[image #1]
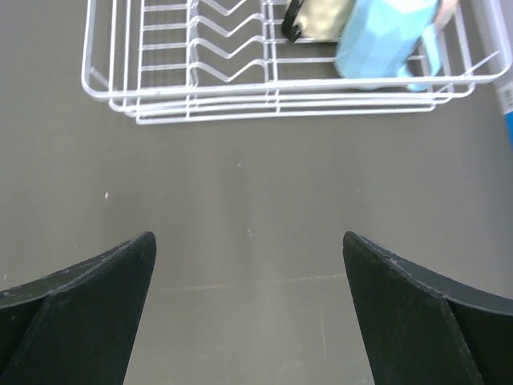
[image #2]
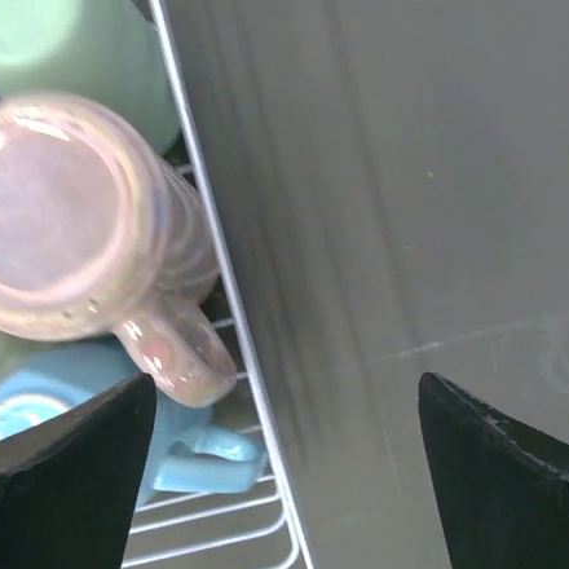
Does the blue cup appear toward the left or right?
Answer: Left.
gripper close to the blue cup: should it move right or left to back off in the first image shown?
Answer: Left.
